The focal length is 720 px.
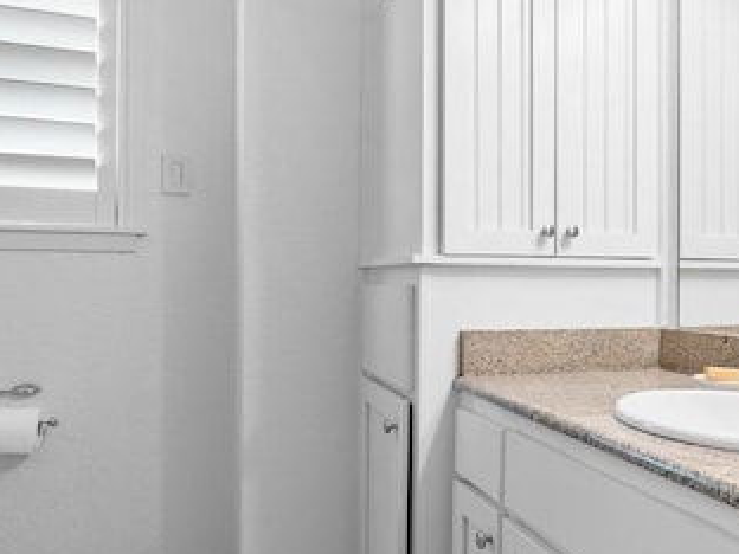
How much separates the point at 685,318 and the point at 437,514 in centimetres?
80

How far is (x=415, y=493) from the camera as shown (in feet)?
5.41

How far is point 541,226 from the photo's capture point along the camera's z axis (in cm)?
170

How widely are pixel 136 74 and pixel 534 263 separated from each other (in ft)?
4.56

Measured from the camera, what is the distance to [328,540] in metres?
2.19

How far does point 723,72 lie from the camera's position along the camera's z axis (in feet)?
5.38

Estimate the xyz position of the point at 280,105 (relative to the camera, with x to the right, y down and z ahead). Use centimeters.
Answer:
(-25, -50, 215)

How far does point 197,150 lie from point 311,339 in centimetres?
72

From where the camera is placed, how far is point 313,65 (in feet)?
7.15

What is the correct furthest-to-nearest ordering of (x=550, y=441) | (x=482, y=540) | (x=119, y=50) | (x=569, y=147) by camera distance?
(x=119, y=50) > (x=569, y=147) > (x=482, y=540) > (x=550, y=441)

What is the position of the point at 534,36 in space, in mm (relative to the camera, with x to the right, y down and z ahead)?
(402, -580, 1684)

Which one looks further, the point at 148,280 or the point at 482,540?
the point at 148,280

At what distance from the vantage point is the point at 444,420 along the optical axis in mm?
1640

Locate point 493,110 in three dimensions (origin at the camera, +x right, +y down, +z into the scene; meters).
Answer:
(0.30, -0.39, 1.66)

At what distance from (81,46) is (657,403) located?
193 centimetres

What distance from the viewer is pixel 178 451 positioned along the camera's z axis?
2.37m

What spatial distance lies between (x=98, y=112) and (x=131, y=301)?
578mm

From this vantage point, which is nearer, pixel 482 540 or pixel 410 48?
pixel 482 540

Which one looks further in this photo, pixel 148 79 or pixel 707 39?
pixel 148 79

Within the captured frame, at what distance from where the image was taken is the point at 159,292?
92.5 inches

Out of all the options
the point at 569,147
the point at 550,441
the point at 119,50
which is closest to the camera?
the point at 550,441

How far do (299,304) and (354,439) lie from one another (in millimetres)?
444

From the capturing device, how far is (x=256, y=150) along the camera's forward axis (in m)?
2.13
